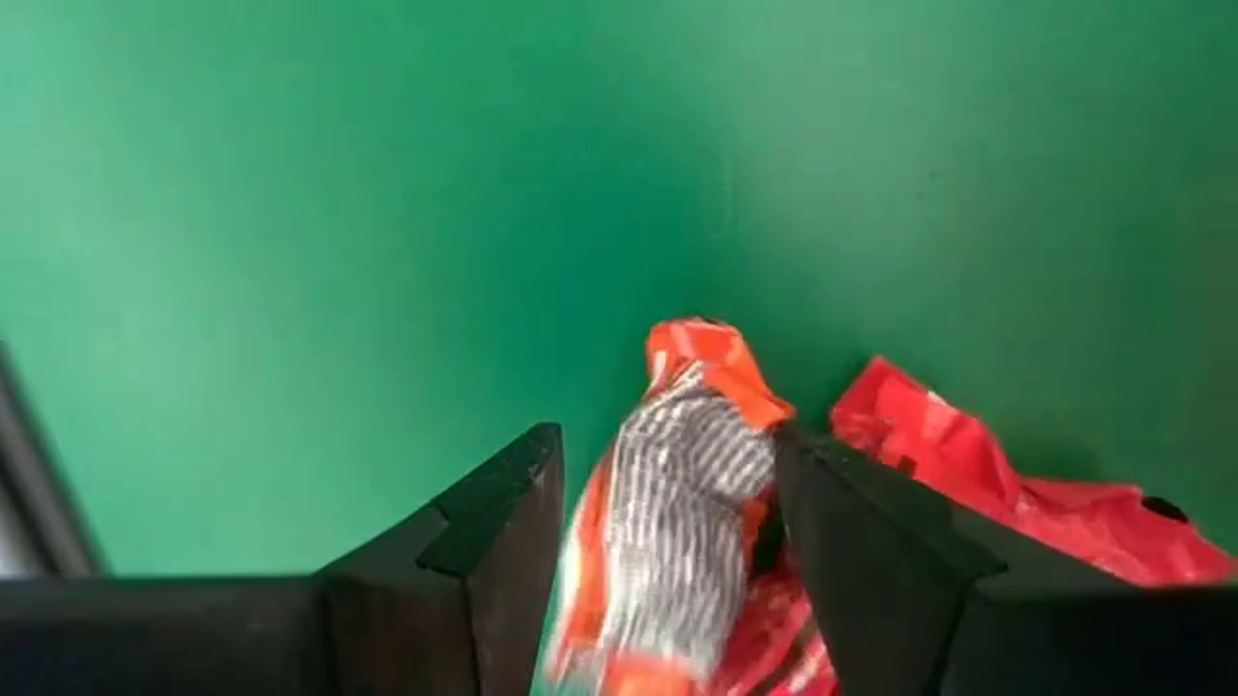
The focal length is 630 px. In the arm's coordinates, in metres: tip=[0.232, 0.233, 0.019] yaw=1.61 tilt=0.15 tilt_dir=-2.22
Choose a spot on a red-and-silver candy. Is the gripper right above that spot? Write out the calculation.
Red-and-silver candy: pixel (677, 482)
Spot straight below the gripper: (676, 447)
Error right in the image ≈ 0.001 m
Error up in the image ≈ -0.006 m
Image right, in the arm's axes = (cos(yaw), sin(yaw)) = (cos(1.61), sin(1.61)) = (-0.039, 0.999)
Image up, in the arm's axes = (-sin(yaw), cos(yaw)) = (-0.999, -0.039)
Move = error right × image right + error up × image up = 0.001 × (-0.039, 0.999) + (-0.006) × (-0.999, -0.039) = (0.006, 0.001) m
Target = tip + move = (0.232, 0.233) + (0.006, 0.001) = (0.238, 0.234) m
Length of the move = √(0.006² + 0.001²) = 0.006 m
Lined up (within 0.02 m)? 0.006 < 0.02, so yes
